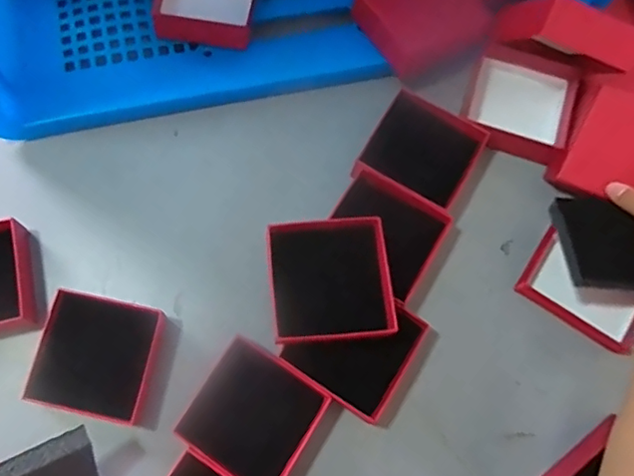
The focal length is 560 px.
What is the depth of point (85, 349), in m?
0.43
